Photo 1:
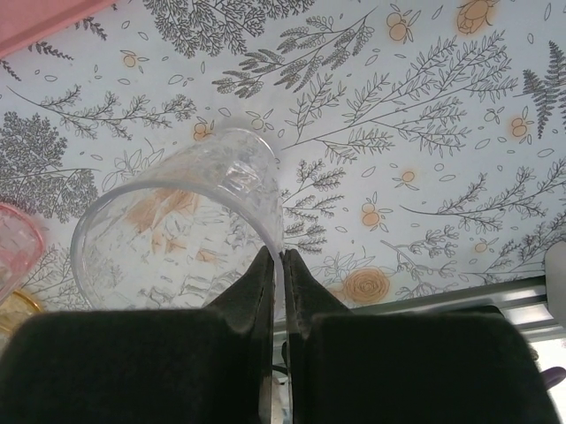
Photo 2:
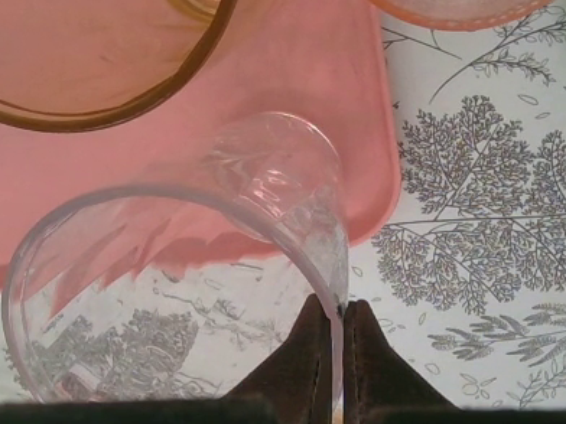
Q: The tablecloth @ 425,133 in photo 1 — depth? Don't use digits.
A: Twenty-four centimetres.
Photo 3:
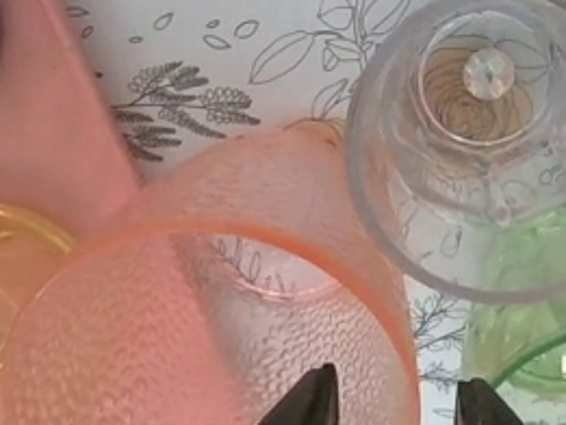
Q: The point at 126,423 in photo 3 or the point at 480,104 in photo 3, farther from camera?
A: The point at 480,104 in photo 3.
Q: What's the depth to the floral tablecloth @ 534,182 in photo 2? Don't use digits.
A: Twenty-four centimetres.
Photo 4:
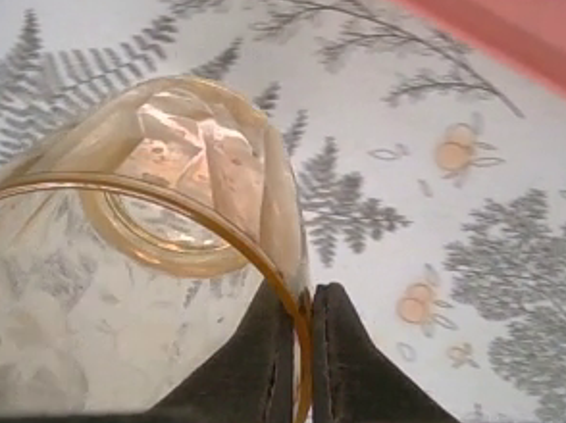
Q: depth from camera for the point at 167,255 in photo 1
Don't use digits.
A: Seventeen centimetres.
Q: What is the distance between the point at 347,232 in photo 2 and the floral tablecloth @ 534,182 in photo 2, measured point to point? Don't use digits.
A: Nine centimetres.
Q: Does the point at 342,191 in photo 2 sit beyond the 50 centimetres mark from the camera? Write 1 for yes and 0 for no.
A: 0
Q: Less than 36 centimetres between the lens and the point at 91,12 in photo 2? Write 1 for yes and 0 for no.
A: 1
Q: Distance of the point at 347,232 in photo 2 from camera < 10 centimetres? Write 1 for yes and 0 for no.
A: 0
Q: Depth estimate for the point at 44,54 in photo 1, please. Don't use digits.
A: Twenty-three centimetres.
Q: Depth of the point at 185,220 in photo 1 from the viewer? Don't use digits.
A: Nineteen centimetres.
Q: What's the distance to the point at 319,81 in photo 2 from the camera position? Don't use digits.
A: Twenty-four centimetres.
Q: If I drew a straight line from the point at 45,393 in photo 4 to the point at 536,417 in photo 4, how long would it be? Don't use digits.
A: Twenty centimetres.
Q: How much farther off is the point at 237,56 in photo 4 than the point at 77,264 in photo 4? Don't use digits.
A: Seven centimetres.
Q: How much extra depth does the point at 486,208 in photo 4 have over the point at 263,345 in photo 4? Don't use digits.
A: Fifteen centimetres.
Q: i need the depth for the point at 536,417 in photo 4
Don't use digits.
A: Twenty-eight centimetres.
